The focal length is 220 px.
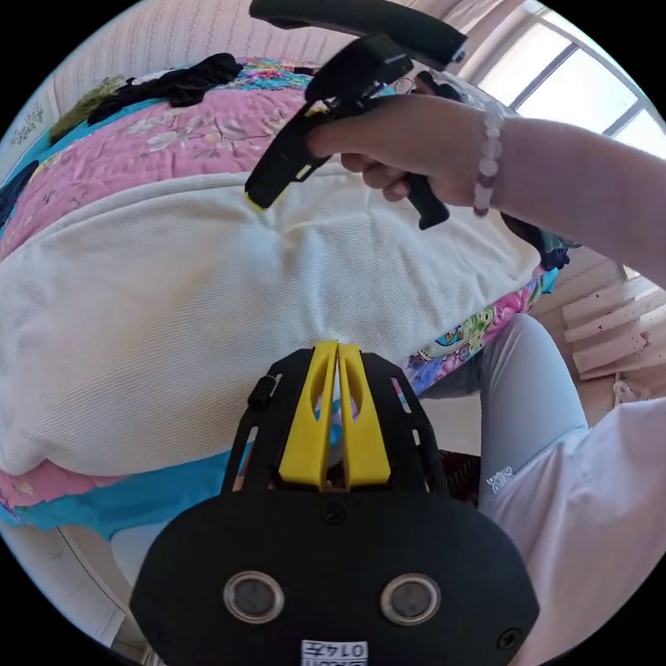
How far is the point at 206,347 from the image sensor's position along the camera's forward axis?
14.8 centimetres

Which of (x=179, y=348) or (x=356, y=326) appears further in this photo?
(x=356, y=326)

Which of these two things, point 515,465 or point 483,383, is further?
point 483,383

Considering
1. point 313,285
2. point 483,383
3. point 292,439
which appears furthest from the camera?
point 483,383

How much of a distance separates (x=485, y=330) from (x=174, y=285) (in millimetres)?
471

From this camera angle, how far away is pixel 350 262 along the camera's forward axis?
0.221 meters

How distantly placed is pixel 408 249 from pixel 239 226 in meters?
0.196

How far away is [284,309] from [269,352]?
38mm

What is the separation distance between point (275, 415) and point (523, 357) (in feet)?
1.518

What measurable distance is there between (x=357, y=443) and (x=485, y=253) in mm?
406

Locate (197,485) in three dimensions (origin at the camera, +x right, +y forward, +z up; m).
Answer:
(-0.143, 0.169, -0.155)

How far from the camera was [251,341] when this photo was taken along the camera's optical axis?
0.538 ft

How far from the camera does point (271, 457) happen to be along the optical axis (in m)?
0.063

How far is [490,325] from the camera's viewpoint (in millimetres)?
361

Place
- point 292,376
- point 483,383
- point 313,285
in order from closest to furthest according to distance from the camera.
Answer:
1. point 292,376
2. point 313,285
3. point 483,383

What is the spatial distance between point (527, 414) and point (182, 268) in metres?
0.495

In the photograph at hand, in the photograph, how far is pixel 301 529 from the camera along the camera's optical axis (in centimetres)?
4.1

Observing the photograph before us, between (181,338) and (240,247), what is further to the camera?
(240,247)

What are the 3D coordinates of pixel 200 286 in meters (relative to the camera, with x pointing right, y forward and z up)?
(-0.106, 0.157, 0.038)

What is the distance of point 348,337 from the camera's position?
7.72 inches

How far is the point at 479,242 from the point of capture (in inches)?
12.71

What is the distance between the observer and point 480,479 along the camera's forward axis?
11.11 inches

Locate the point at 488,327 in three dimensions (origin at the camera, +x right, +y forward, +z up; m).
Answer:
(0.300, 0.363, 0.012)
